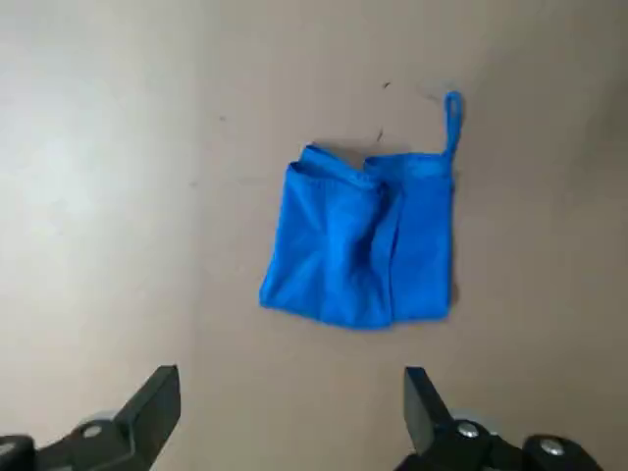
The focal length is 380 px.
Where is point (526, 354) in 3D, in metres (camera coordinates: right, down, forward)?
(0.194, 0.108, 0.347)

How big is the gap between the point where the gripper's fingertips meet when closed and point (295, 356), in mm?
200

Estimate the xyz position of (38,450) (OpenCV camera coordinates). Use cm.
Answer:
(-7.1, 5.5, 9.7)

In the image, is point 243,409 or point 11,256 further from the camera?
point 243,409

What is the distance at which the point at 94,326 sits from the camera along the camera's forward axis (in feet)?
1.100

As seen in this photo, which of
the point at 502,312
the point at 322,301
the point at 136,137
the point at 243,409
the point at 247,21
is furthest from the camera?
the point at 243,409

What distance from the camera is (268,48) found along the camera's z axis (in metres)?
0.245

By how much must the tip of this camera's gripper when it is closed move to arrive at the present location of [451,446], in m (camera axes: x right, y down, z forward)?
(0.041, -0.005, -0.066)

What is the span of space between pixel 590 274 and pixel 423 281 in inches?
5.55

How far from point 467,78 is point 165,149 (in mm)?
214

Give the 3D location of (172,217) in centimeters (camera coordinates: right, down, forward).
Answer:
(-11.0, -1.5, 29.2)

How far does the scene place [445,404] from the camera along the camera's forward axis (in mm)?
372

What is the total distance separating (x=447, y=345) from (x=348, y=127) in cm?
21.5

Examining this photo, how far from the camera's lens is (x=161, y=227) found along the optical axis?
0.970ft

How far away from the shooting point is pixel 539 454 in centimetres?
8.8

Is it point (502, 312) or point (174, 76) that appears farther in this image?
point (502, 312)

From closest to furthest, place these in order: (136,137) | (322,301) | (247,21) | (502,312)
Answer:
1. (247,21)
2. (136,137)
3. (322,301)
4. (502,312)

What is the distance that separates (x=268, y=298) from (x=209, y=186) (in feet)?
0.324

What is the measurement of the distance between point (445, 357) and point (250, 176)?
0.239 m

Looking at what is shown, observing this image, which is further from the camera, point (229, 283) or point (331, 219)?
point (229, 283)

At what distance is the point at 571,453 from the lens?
0.285 feet

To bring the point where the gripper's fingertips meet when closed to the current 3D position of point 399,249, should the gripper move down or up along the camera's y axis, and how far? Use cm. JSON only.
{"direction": "up", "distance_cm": 4.5}

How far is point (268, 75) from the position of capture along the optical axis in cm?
25.1

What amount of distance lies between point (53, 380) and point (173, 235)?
20.6 cm

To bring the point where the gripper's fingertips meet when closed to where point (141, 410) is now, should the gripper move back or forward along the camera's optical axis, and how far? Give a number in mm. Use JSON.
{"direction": "back", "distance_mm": 47}

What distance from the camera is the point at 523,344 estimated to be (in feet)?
1.122

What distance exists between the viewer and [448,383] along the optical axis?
1.184 ft
